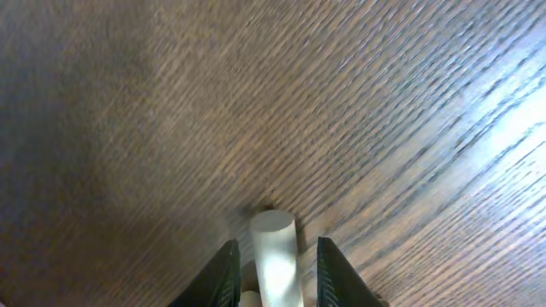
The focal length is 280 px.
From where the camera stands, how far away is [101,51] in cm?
10.4

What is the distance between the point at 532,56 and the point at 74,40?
0.158 meters

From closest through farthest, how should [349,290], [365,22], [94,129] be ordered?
[349,290]
[365,22]
[94,129]

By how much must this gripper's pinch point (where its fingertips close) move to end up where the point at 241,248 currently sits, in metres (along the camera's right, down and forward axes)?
(-0.011, 0.004, 0.017)

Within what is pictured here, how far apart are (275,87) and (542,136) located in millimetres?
88

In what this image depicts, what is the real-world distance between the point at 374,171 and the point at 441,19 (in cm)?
5.4

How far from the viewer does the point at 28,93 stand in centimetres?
11.2

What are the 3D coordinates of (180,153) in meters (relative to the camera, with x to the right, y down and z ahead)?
(-0.035, 0.000, 0.108)

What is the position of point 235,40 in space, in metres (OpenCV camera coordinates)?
(-0.012, -0.039, 0.097)

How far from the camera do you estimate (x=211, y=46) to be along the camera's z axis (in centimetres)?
9.8

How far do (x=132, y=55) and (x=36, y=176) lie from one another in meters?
0.071

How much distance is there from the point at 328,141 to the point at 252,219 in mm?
39

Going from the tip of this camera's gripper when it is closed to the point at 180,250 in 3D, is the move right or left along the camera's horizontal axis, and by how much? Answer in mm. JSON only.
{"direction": "left", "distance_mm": 37}

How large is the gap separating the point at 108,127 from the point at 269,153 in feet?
0.215

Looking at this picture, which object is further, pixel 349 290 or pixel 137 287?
pixel 137 287

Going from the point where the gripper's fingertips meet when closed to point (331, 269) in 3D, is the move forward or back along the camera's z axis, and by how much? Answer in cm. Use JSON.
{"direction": "back", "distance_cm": 2.4}

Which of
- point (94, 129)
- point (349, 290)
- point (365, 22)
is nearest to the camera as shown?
point (349, 290)

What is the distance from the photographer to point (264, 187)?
0.105 meters

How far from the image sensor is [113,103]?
10.8 centimetres

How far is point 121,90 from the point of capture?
0.349 ft

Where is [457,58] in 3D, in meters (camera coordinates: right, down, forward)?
(0.060, -0.030, 0.088)

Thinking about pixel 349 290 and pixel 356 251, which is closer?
pixel 349 290

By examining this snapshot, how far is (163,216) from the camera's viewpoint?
113 millimetres

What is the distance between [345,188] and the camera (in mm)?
101

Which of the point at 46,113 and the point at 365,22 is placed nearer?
the point at 365,22

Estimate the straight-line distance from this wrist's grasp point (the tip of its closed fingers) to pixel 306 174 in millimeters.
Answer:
31

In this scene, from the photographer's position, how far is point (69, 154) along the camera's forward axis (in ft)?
0.378
